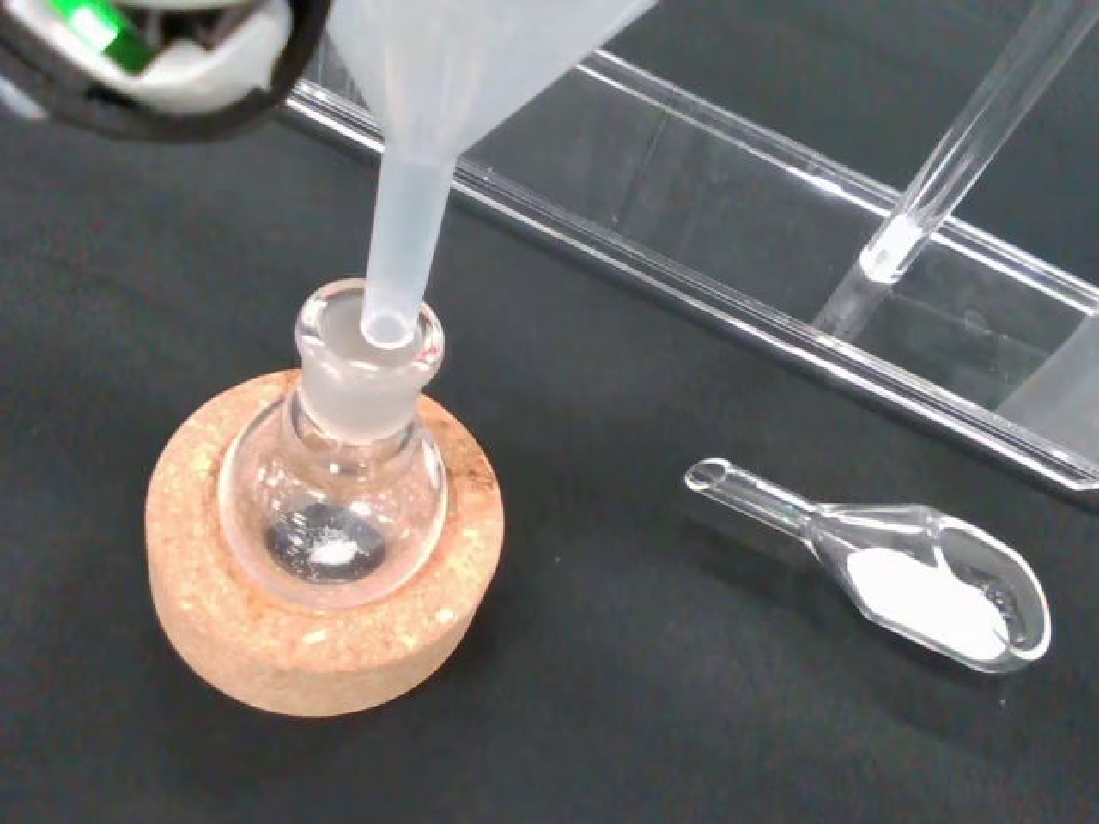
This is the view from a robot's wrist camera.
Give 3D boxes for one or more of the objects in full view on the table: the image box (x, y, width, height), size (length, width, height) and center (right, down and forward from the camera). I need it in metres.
1. glass weighing funnel: [685, 458, 366, 215]; [0.106, 0.029, 0.027]; [0.088, 0.041, 0.290] m

